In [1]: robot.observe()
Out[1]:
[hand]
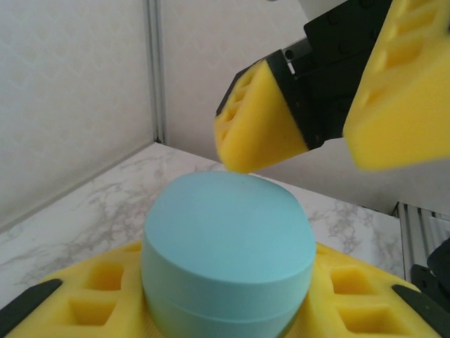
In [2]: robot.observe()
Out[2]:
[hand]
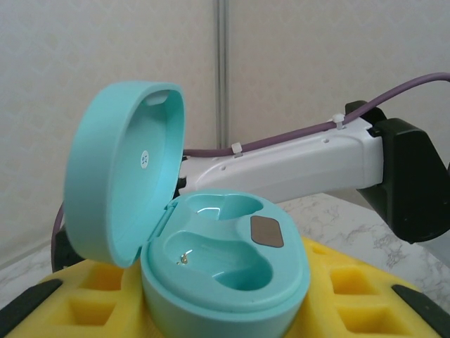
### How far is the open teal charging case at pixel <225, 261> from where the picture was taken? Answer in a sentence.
Looking through the camera, the open teal charging case at pixel <225, 261> is about 2.6 inches away.

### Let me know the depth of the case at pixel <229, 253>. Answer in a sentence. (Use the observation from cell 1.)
Measured from the camera, the case at pixel <229, 253> is 2.0 inches away.

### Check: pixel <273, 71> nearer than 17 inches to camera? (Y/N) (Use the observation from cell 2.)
N.

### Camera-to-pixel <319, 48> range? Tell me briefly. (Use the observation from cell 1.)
The distance between the lens and pixel <319, 48> is 5.6 inches.

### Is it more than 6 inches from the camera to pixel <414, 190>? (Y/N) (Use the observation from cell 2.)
Y.

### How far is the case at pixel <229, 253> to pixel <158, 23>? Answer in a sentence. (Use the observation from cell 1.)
The segment joining the case at pixel <229, 253> and pixel <158, 23> has a length of 32.7 inches.

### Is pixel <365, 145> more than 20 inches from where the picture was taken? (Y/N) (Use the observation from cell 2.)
N.

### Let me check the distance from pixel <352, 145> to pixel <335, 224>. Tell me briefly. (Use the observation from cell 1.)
The distance separating pixel <352, 145> and pixel <335, 224> is roughly 22.9 inches.

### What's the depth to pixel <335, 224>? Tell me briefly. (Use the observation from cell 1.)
Pixel <335, 224> is at a depth of 23.7 inches.

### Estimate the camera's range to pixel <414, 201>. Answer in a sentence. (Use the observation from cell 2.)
The estimated depth of pixel <414, 201> from the camera is 9.2 inches.

